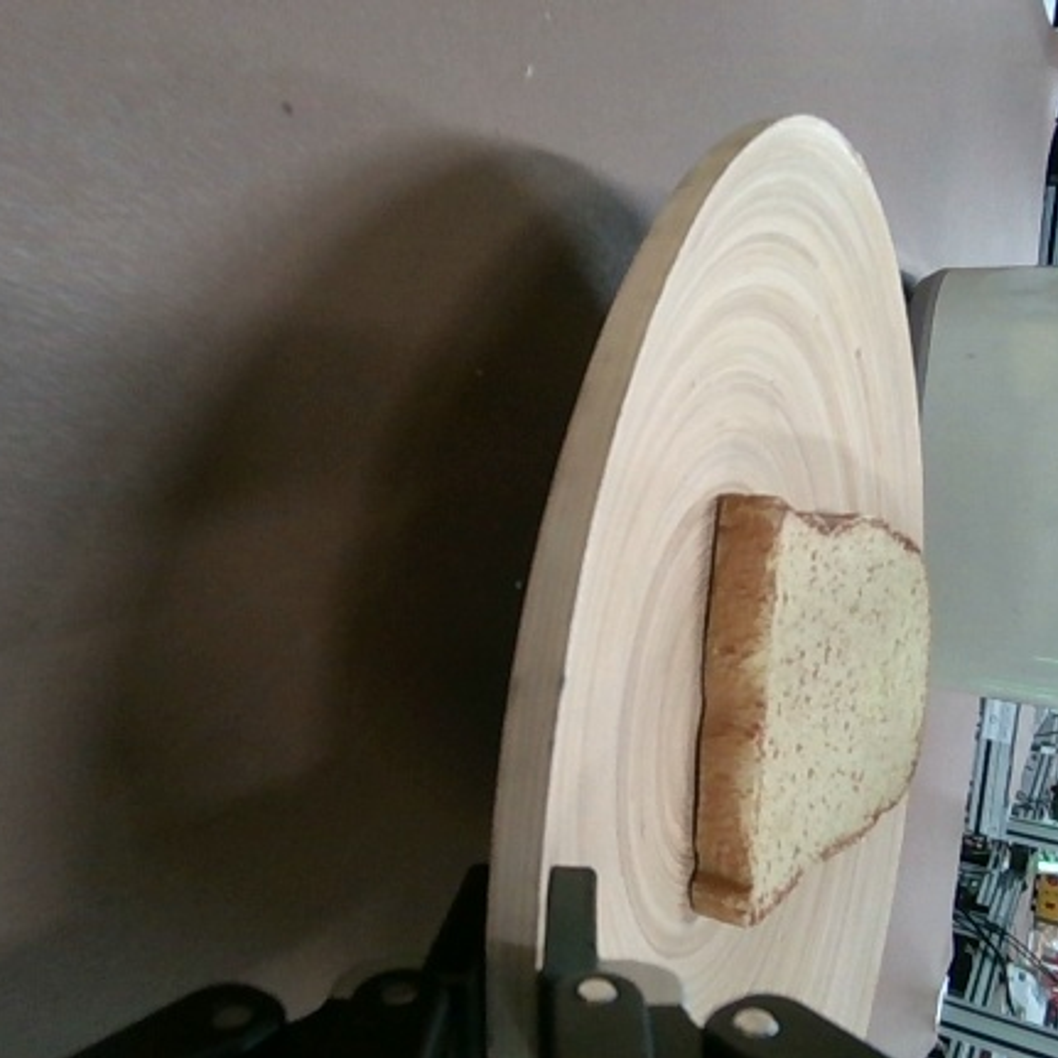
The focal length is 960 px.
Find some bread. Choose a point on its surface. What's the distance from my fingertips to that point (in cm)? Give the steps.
Where the fingertips would meet: pixel (524, 959), depth ≈ 16.4 cm
Bread: pixel (818, 614), depth ≈ 26.2 cm
Ahead = object depth - fingertip depth = 26.2 - 16.4 = 9.8 cm
Right of the fingertips ≈ 7.5 cm
Down from the fingertips ≈ -5.8 cm
Straight-line distance = sqrt(ahead^2 + right^2 + down^2) = sqrt(9.8^2 + 7.5^2 + (-5.8)^2) = 13.6 cm
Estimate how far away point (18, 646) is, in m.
0.13
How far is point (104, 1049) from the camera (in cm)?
10.6
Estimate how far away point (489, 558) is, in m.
0.22
